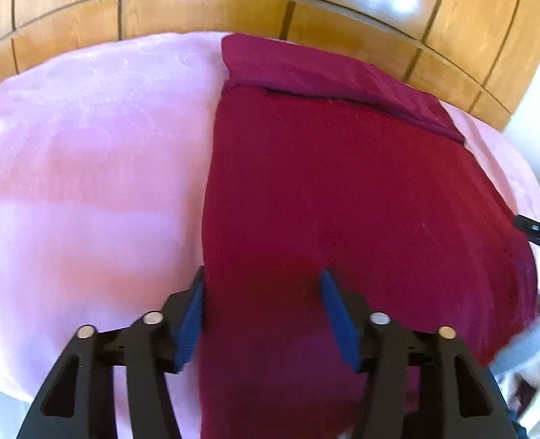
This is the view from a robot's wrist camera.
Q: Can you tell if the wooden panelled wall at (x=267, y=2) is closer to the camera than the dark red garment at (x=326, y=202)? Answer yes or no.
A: No.
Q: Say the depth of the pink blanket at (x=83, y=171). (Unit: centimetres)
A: Approximately 13.6 centimetres.
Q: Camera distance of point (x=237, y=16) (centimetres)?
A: About 40.9 centimetres.
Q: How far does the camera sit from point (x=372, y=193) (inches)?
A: Depth: 6.9 inches.
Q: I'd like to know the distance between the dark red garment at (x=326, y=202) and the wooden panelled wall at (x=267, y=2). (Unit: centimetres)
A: Just about 54.0 centimetres.
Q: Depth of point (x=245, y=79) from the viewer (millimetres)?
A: I'd estimate 240 millimetres.
